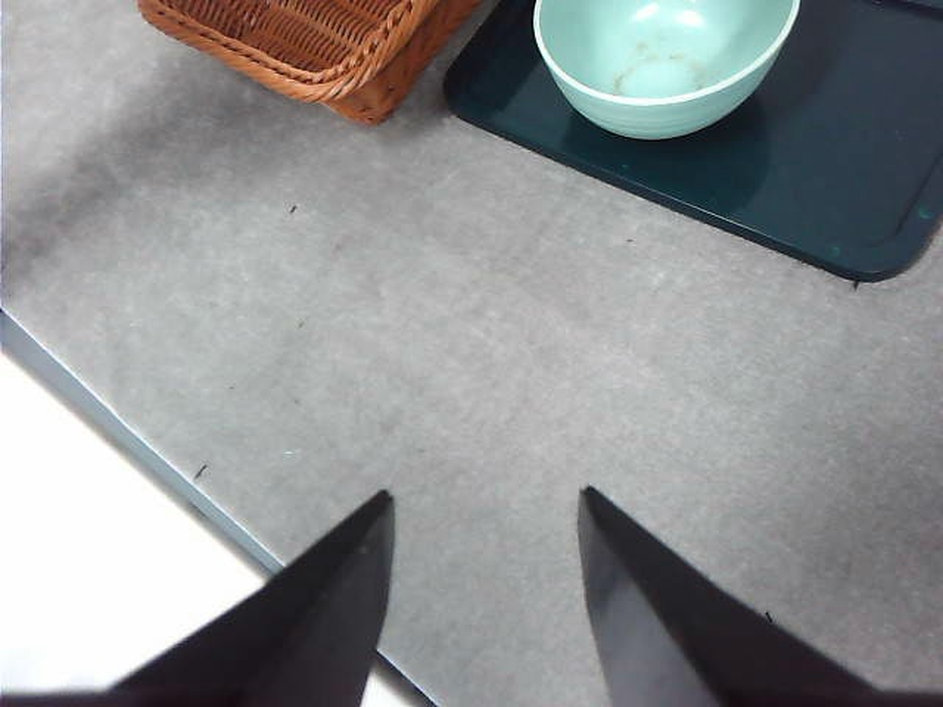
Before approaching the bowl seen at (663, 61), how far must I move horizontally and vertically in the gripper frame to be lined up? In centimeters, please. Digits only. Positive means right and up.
+9.8, +8.8

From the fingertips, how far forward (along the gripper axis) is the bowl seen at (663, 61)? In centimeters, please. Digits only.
29.3

